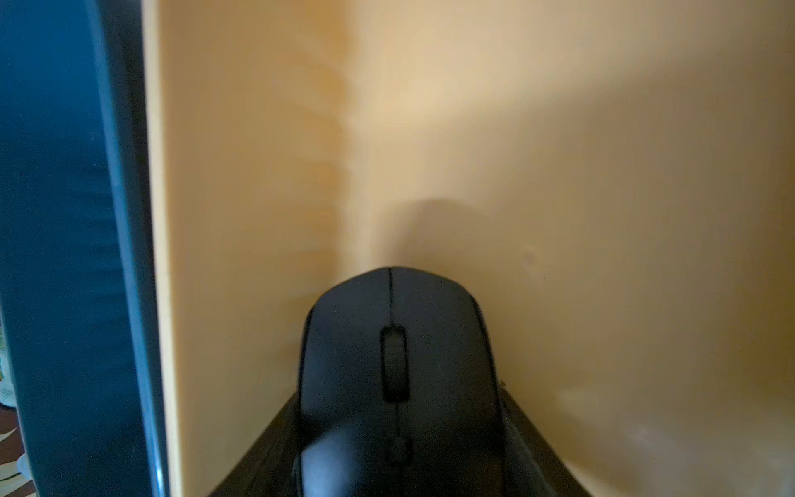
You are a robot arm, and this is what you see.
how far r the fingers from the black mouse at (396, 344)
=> 3 cm.
